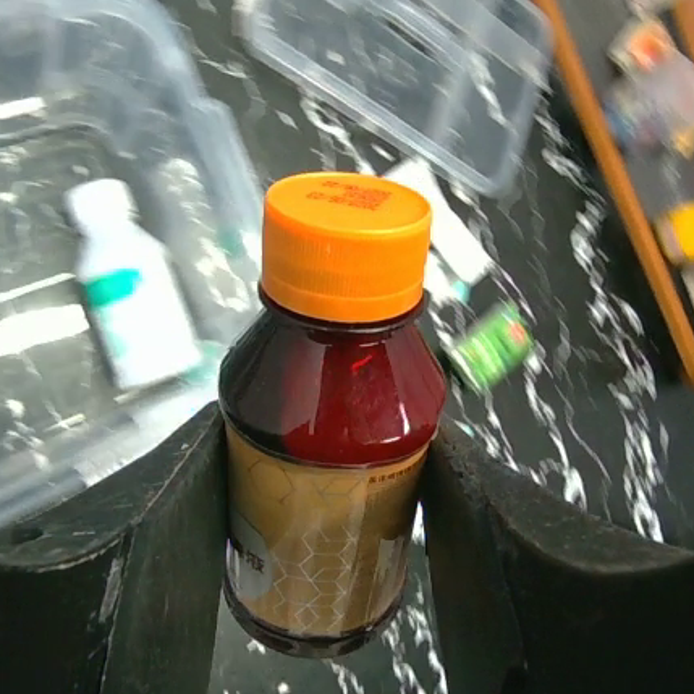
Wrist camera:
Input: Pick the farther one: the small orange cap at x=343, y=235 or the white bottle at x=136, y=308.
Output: the white bottle
